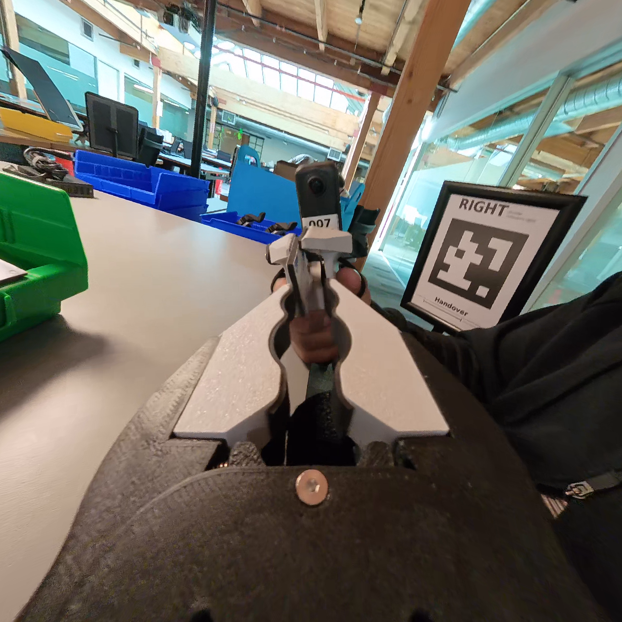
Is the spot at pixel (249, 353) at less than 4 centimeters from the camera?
No.
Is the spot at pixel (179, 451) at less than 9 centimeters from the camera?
Yes.
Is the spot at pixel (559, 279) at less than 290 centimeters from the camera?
Yes.
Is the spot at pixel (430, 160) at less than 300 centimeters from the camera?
No.
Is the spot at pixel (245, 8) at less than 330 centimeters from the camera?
No.
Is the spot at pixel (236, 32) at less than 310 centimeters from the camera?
No.
